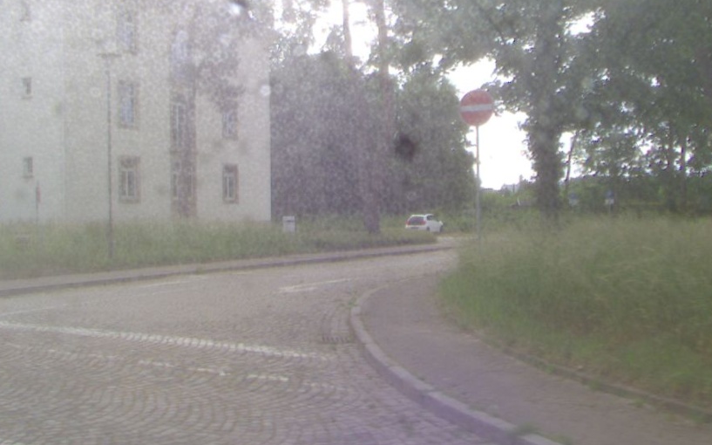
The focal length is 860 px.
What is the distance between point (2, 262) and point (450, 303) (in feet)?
39.5

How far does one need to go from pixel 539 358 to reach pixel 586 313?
0.74m

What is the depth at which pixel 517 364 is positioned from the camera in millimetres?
8482

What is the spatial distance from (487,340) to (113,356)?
413cm

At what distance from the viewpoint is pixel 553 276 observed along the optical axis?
9.07 metres

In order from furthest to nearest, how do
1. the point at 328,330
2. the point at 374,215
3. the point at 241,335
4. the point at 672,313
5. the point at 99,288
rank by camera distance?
1. the point at 374,215
2. the point at 99,288
3. the point at 328,330
4. the point at 241,335
5. the point at 672,313

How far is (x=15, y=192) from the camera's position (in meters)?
39.6

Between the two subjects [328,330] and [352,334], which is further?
[328,330]

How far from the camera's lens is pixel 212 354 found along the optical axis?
31.5ft

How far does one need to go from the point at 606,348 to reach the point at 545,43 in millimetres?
11439

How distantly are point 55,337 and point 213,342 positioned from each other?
206 cm

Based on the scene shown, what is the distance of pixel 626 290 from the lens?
8.34m

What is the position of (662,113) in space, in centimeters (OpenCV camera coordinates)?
(734, -250, 2067)

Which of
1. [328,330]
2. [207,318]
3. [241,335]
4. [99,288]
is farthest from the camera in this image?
[99,288]

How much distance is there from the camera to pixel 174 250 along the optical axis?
81.3ft

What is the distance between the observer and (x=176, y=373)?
8434mm

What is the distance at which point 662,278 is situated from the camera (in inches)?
279

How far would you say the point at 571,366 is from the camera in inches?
307

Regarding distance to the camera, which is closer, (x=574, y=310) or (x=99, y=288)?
(x=574, y=310)

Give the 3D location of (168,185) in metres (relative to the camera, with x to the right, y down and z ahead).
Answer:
(-9.75, -1.84, 44.29)

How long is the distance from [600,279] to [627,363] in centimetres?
87

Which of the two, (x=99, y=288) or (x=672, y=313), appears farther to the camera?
(x=99, y=288)

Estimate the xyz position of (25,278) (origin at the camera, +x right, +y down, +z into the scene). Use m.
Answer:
(-7.44, 1.22, 19.10)
